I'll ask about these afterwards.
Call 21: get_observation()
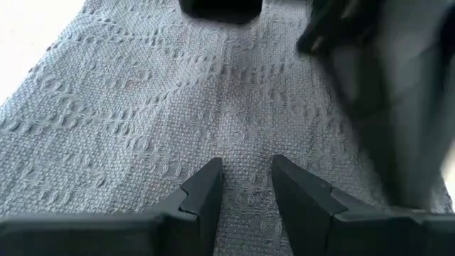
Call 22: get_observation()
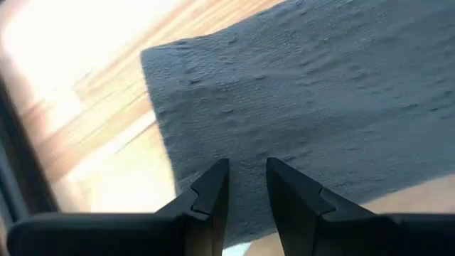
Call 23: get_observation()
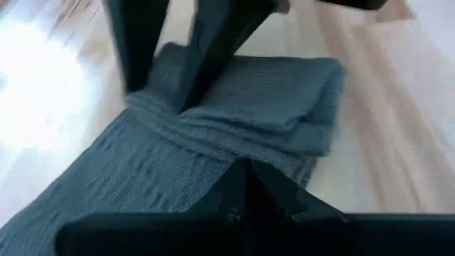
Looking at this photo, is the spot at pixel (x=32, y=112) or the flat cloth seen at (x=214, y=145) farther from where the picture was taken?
the spot at pixel (x=32, y=112)
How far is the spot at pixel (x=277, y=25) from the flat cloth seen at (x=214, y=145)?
0.117 meters
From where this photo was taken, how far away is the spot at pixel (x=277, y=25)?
0.182 meters
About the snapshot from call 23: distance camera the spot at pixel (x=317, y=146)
0.114 meters
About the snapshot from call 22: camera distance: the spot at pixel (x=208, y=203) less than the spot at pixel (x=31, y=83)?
yes
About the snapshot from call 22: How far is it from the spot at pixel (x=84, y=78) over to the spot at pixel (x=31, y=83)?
0.051 meters
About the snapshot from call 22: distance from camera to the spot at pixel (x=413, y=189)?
0.109 meters
